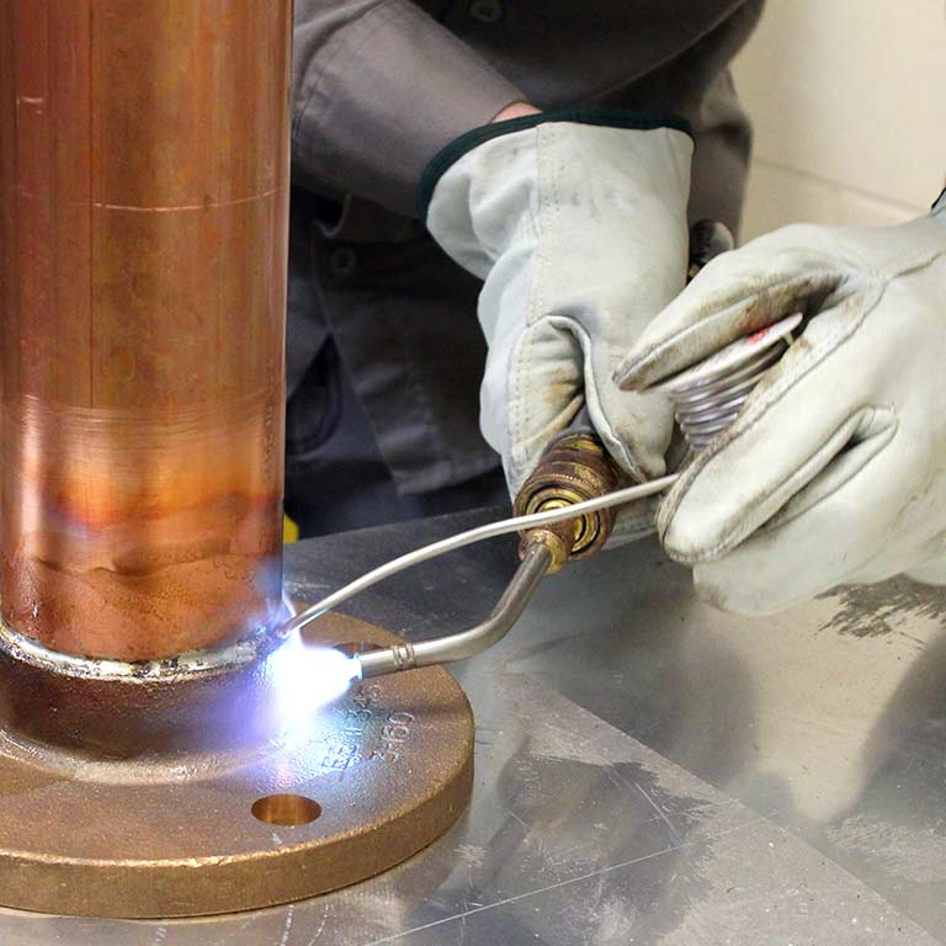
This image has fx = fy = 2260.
[request] how wide would u say the knurled brass fitting near (568, 488) is
Tell me briefly.
[reply] To fit around the knurled brass fitting near (568, 488), the fingers should spread 3.2cm.
[request] The bolt hole in flange near (286, 809): how long? Tell me briefly.
[reply] Tip to tip, the bolt hole in flange near (286, 809) measures about 2.1cm.
[request] In the real world, how long is the glove cuff near (526, 123)? Tell me briefly.
[reply] The estimate for the length of the glove cuff near (526, 123) is 11.0cm.
[request] Estimate the camera's range to the leather welding glove near (568, 269). Tell me briefly.
[reply] The z-distance from the camera to the leather welding glove near (568, 269) is 87.2cm.
